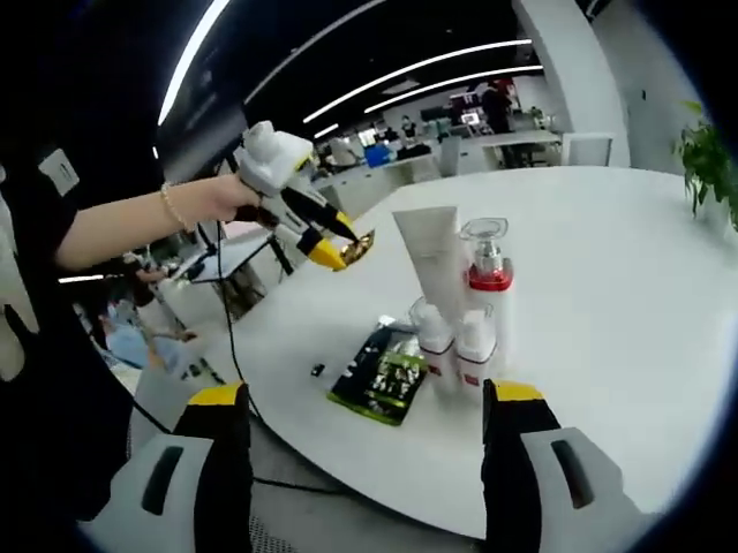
The range from the camera to the spot at 343,437 is 24 centimeters.
The range from the camera to the spot at 251,95 is 271 centimeters.
The range from the camera to the spot at 408,149 is 247 centimeters.
The range from the camera to the spot at 228,378 is 41 centimeters.
